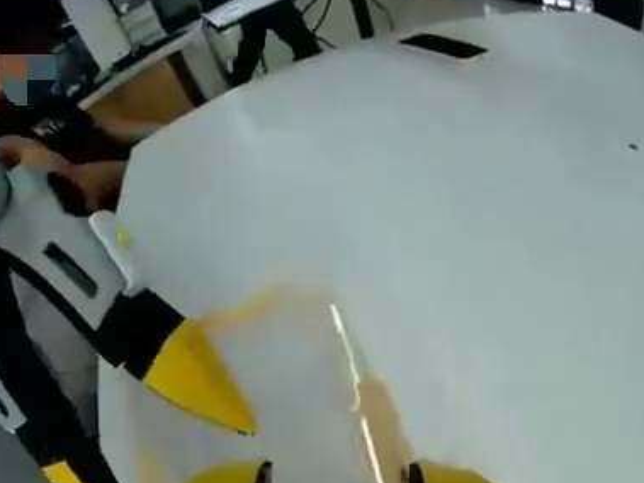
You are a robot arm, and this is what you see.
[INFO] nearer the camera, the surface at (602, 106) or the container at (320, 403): The container at (320, 403)
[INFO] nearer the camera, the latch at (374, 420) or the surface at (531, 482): The surface at (531, 482)
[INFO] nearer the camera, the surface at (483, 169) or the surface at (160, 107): The surface at (483, 169)
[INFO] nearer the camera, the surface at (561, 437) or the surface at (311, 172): The surface at (561, 437)
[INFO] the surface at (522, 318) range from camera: 7.8 in
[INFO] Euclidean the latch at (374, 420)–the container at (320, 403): 1.4 in
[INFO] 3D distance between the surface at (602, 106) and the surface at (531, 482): 17.1 in
